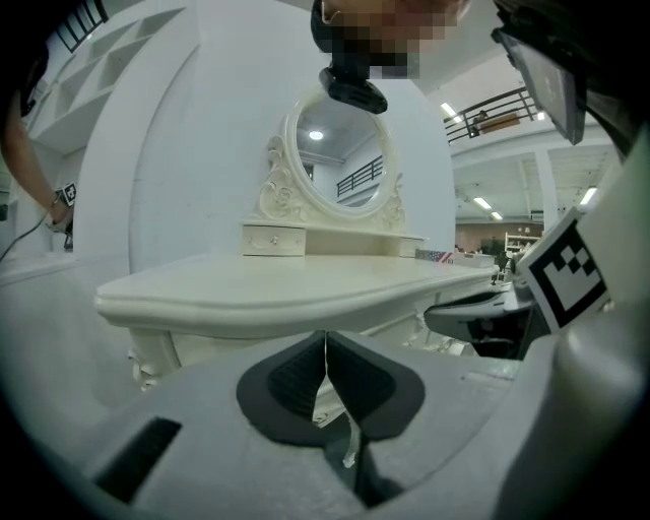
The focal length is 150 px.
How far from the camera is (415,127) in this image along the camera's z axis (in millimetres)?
732

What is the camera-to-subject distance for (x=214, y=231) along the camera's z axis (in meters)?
0.438

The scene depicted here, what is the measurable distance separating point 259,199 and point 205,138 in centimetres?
31.6

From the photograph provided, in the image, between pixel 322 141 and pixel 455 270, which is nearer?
pixel 455 270

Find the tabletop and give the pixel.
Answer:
(294,284)

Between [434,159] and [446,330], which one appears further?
[434,159]

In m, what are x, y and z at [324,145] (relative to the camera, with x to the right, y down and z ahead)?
(0.002, -0.472, 0.566)

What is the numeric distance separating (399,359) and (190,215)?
0.610 meters

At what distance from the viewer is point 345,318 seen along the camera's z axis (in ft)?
0.435

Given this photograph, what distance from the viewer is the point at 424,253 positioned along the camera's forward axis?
1.650 feet

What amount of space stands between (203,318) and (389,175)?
32.08 inches

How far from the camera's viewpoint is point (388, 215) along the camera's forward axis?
66.8 cm

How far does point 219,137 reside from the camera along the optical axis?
0.391m

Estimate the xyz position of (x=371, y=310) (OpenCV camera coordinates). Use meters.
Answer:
(0.047, 0.054, 0.145)

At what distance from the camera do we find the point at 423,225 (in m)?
0.790

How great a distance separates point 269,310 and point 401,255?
579 mm

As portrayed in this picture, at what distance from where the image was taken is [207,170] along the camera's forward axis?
39.8cm

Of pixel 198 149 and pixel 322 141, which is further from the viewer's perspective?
pixel 322 141
